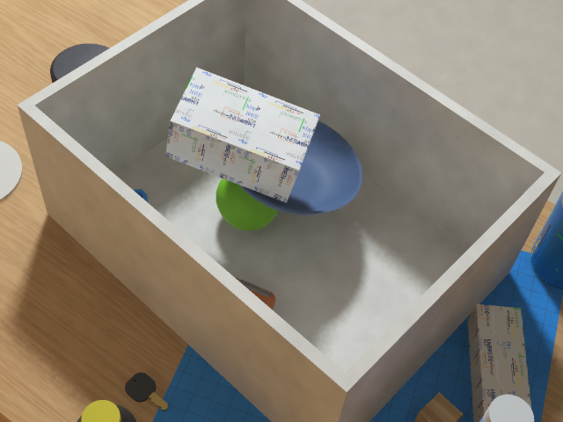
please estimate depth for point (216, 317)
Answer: The camera is 732mm from point (216, 317).
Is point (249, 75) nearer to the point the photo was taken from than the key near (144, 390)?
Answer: no
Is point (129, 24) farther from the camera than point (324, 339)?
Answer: yes
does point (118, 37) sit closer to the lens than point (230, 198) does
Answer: no
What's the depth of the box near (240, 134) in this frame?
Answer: Estimated at 764mm.
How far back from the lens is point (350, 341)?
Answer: 842mm or so.
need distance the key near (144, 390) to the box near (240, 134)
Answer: 257mm or so.
